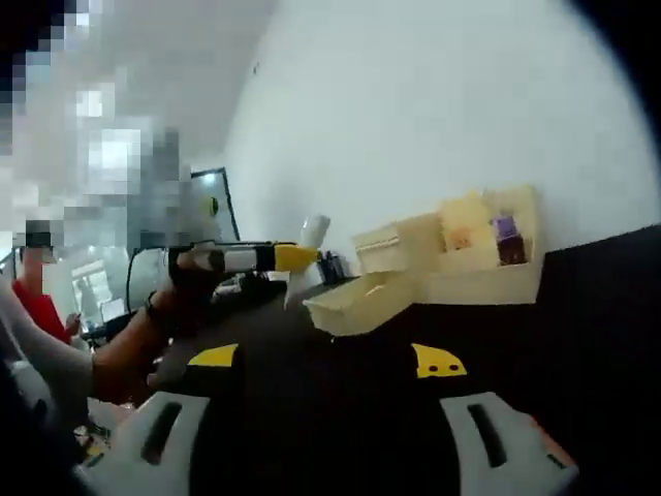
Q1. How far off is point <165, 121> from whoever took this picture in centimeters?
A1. 137.2

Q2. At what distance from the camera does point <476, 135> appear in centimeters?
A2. 34.3

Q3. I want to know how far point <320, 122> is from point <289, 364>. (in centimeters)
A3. 81.9

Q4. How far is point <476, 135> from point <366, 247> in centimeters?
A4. 35.1

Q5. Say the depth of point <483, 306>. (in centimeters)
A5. 23.8

